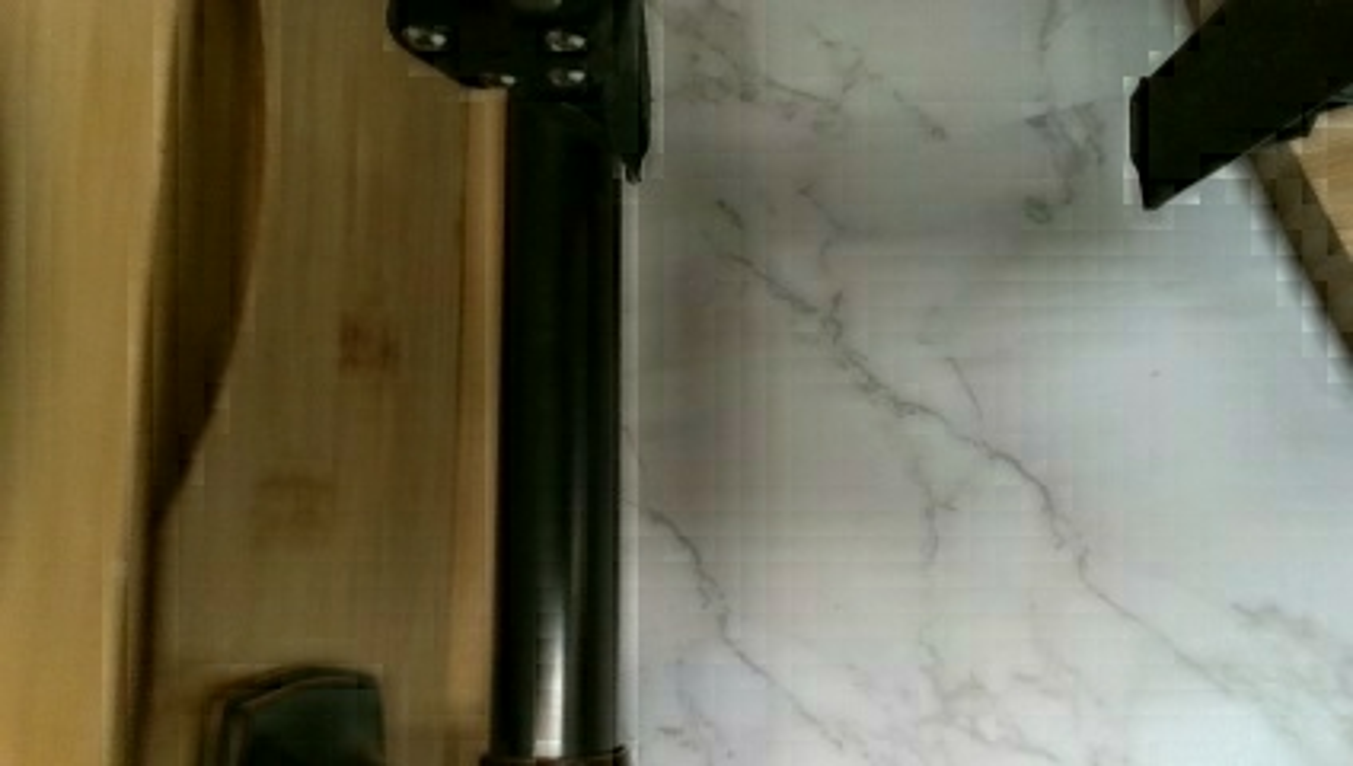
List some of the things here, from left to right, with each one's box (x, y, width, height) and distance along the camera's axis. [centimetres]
1. wooden board: [0, 0, 176, 766], 14.9 cm
2. wooden board: [140, 0, 361, 766], 18.7 cm
3. black plastic part: [201, 667, 185, 99], 16.7 cm
4. black metal tube: [485, 102, 134, 661], 16.3 cm

